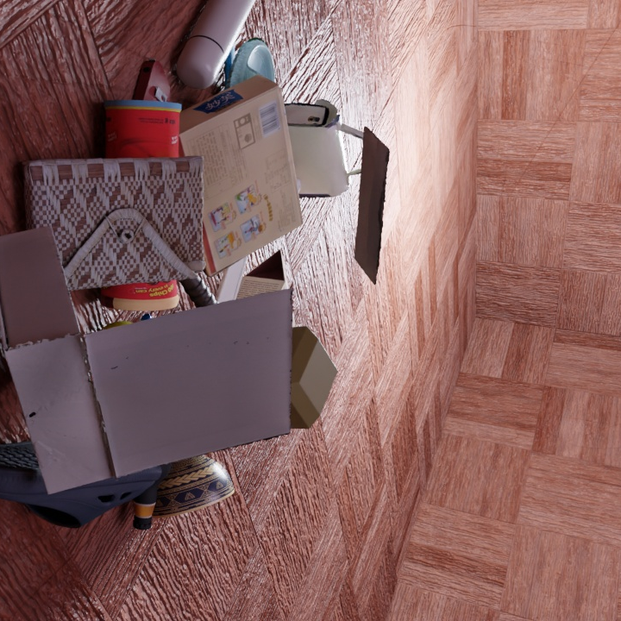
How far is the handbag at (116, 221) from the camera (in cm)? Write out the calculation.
Edge pixels: (28, 223), (202, 223)
Physical size across the view ≈ 16.9 cm
Apparent size = 202 − 28 = 174 px
Focal length ≈ 790 px
Distance from the camera = focal length × physical size / apparent size = 790 × 16.9 / 174 = 76.7 cm
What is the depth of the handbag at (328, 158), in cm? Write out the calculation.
Edge pixels: (292, 151), (388, 151)
Physical size across the view ≈ 14.9 cm
Apparent size = 388 − 292 = 96 px
Distance from the camera = focal length × physical size / apparent size = 790 × 14.9 / 96 = 122.6 cm
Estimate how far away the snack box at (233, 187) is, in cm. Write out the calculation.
Edge pixels: (226, 90), (257, 250)
Physical size across the view ≈ 20.3 cm
Apparent size = √((257 − 226)² + (250 − 90)²) = 163 px
Distance from the camera = focal length × physical size / apparent size = 790 × 20.3 / 163 = 98.4 cm
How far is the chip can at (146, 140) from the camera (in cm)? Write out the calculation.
Edge pixels: (142, 100), (139, 310)
Physical size across the view ≈ 22.4 cm
Apparent size = √((142 − 139)² + (310 − 100)²) = 210 px
Distance from the camera = focal length × physical size / apparent size = 790 × 22.4 / 210 = 84.3 cm
